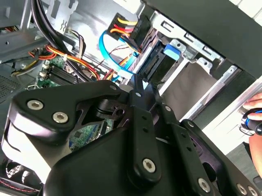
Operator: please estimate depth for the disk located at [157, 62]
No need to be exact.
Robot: Approximately 18 cm
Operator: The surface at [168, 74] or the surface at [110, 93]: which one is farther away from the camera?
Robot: The surface at [168, 74]
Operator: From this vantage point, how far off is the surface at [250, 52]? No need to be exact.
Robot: Approximately 15 cm
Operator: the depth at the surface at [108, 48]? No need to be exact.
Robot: Approximately 32 cm
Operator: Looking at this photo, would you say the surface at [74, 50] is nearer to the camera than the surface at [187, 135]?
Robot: No
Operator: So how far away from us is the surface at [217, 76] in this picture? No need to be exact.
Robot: Approximately 16 cm
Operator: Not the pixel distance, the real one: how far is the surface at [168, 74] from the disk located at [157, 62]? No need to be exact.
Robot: Approximately 2 cm
